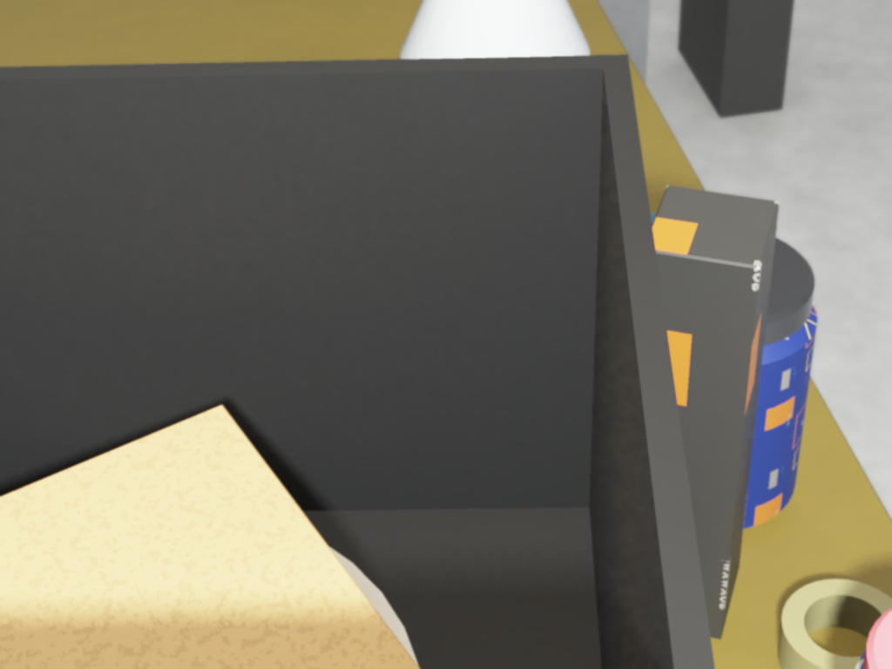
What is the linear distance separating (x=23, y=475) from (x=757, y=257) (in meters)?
0.339

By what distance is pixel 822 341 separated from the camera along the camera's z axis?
1859mm

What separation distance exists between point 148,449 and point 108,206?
9.4 centimetres

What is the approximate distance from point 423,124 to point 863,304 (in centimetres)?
136.8

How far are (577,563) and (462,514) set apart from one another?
0.187ft

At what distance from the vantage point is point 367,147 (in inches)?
24.86

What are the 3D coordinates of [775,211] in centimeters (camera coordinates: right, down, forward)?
(11.5, -4.3, 59.8)

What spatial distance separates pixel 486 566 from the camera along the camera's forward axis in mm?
719

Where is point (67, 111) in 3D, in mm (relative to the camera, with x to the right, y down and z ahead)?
(-137, -81, 624)

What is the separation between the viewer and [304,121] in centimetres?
62.5

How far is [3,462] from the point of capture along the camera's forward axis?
28.85 inches

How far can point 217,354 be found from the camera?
694 millimetres

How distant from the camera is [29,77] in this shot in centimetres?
61.6

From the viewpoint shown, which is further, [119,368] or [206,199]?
[119,368]

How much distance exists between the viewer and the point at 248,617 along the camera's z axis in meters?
0.577

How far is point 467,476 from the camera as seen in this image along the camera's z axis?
2.409ft

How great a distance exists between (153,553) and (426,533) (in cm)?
16.7

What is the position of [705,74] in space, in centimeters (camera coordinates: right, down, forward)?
(33.9, -34.0, 224.9)

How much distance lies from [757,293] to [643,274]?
80mm

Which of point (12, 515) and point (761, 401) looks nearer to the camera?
point (12, 515)
